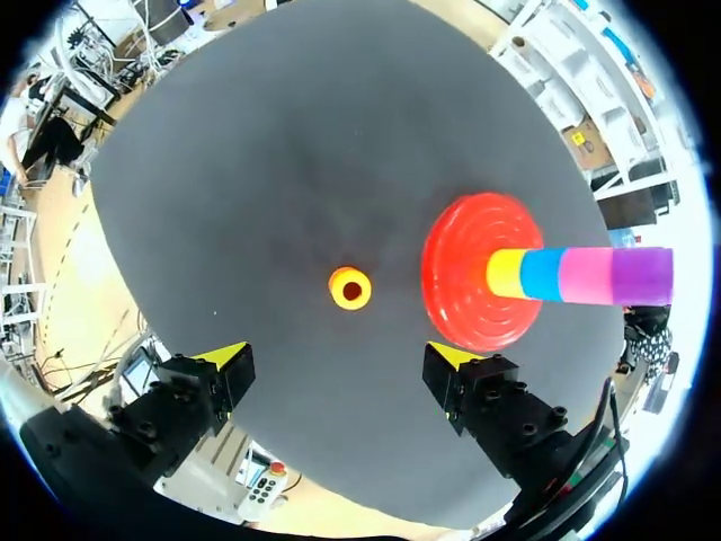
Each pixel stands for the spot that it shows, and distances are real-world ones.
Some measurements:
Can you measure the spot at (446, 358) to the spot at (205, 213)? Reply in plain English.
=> The estimated distance from the spot at (205, 213) to the spot at (446, 358) is 24.0 centimeters.
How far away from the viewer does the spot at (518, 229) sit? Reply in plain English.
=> The scene depth at the spot at (518, 229) is 20.7 centimeters.
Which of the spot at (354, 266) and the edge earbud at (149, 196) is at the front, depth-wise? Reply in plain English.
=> I don't see any edge earbud in this image.
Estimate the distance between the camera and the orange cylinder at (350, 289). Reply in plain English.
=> From where the picture was taken, the orange cylinder at (350, 289) is about 16.9 centimeters away.
